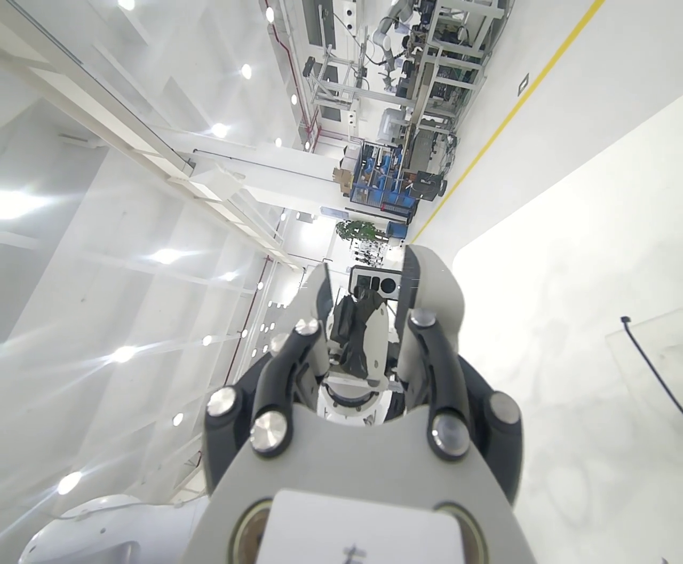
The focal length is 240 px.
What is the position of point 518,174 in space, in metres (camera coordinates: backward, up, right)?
(-1.729, 0.653, 1.142)

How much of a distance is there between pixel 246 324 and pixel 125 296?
3.36 meters

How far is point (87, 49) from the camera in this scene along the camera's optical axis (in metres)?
3.34

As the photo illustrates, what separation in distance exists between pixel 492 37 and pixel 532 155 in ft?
7.84

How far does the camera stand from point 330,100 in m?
3.87

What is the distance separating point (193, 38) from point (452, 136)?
514.4 cm

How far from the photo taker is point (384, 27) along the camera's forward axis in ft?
9.21

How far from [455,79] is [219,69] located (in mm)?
4899

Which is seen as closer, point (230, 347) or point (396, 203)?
point (396, 203)

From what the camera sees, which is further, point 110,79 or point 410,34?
point 110,79

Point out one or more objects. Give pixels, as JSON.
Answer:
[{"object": "black zip tie", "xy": [645, 360]}]

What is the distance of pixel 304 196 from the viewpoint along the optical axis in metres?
5.47

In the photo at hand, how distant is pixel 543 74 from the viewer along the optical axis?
5.653 feet

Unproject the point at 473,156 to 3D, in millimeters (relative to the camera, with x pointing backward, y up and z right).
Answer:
(-2725, 1234, 1280)

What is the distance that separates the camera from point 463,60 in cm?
313.9

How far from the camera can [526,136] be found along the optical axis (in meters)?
1.76

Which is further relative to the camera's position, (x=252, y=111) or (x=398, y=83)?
(x=252, y=111)

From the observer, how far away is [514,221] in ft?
1.49
